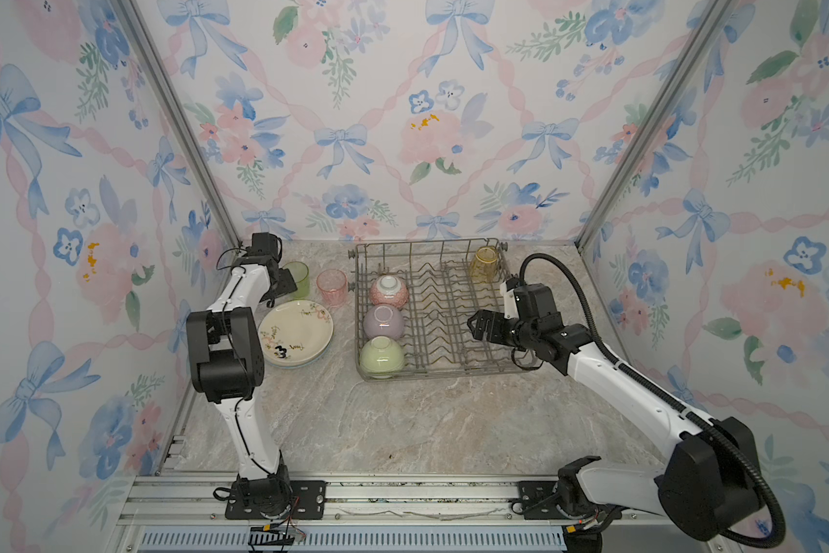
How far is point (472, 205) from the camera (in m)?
1.161
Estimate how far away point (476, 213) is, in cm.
118.6
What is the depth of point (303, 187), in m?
1.105
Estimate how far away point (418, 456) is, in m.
0.813
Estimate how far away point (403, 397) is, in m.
0.896
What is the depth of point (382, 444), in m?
0.828
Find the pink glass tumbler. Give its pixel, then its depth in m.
(331, 283), 1.039 m
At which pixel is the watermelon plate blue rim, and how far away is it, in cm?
(307, 364), 91.5 cm
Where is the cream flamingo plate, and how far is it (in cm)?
(289, 332), 97.9 cm
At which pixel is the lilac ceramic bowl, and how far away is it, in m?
(379, 320), 0.951 m
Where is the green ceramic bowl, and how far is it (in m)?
(382, 356), 0.887 m
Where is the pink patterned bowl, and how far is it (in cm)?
(386, 289), 103.6 cm
